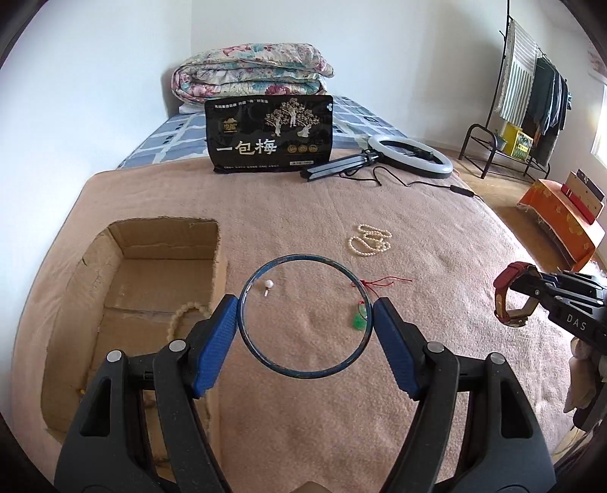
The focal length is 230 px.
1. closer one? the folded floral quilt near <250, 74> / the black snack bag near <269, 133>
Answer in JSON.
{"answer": "black snack bag"}
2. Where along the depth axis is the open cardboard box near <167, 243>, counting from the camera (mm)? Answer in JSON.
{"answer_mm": 250}
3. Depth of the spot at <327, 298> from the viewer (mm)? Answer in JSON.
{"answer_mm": 251}
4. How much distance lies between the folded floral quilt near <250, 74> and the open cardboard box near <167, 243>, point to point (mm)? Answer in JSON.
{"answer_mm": 952}
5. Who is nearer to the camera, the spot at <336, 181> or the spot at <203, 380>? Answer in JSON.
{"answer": "spot at <203, 380>"}
